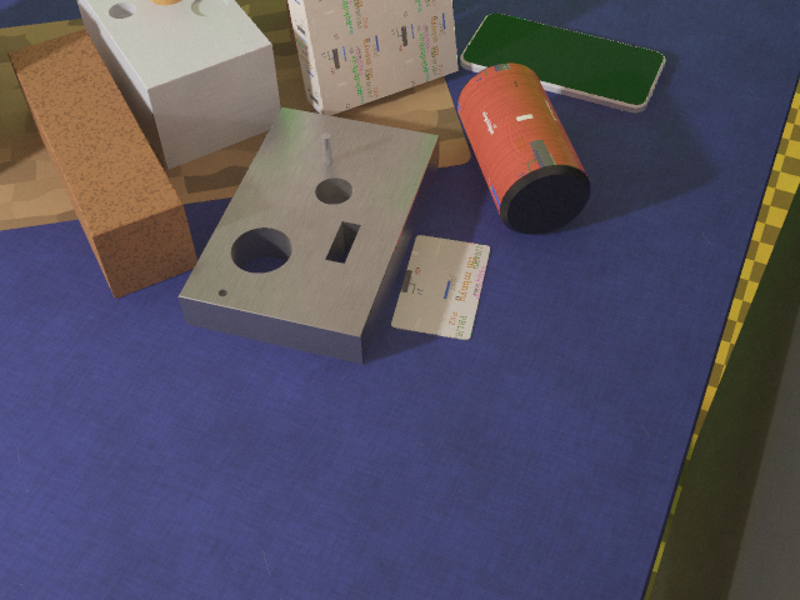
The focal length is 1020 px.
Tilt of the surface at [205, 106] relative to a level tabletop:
90 degrees
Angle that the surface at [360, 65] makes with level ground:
77 degrees
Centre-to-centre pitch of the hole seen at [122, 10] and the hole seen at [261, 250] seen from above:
0.24 m
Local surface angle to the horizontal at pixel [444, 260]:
0 degrees
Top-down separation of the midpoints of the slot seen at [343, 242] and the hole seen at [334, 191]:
0.05 m
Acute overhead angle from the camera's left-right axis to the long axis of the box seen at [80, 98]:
62 degrees
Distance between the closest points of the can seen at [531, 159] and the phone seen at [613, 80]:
0.04 m
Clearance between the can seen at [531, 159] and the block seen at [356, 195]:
0.02 m
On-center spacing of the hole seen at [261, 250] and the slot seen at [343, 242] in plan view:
0.06 m
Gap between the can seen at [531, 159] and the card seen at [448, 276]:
0.02 m
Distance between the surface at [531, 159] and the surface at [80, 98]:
0.33 m
